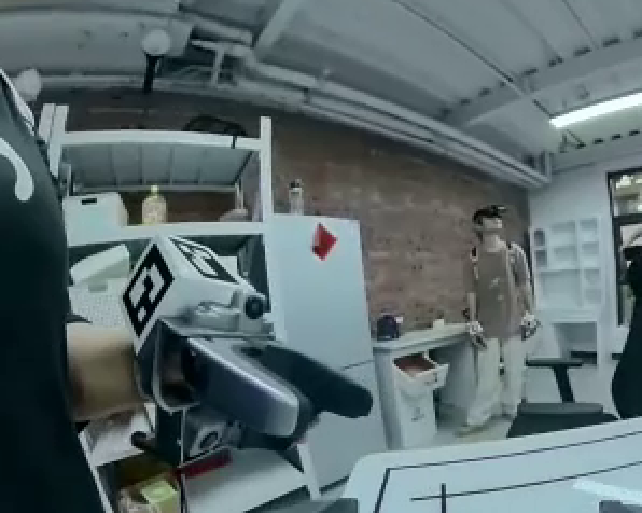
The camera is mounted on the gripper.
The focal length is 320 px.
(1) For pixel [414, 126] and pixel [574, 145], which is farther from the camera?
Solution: The more distant is pixel [574, 145].
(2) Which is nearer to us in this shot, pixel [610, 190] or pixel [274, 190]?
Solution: Pixel [274, 190] is in front.
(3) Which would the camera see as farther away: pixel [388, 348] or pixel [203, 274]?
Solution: The more distant is pixel [388, 348].
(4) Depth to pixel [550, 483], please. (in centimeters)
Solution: 23 centimetres.
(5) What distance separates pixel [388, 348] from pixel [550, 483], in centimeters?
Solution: They're about 187 centimetres apart.
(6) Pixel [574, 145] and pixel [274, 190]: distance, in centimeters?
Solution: Close to 361 centimetres.
